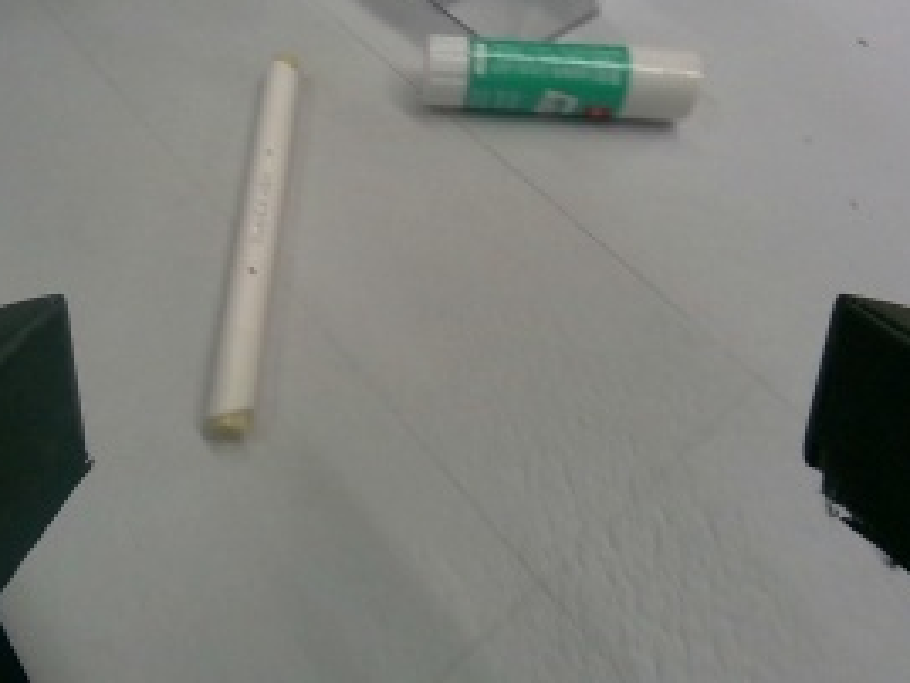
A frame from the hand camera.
Estimate how far from the lens the glue stick at (593, 82) is.
[a] 25.6 centimeters
[b] 5.8 centimeters
[c] 15.6 centimeters
[d] 9.5 centimeters
Answer:
[a] 25.6 centimeters
If you measured the glue stick at (593, 82) with a tape, what would you get along its longest side?
[a] 9.7 centimeters
[b] 3.3 centimeters
[c] 5.7 centimeters
Answer:
[a] 9.7 centimeters
With the gripper opened to 5.3 centimeters, will the glue stick at (593, 82) fit between the fingers?
[a] Yes
[b] No
Answer:
[a] Yes
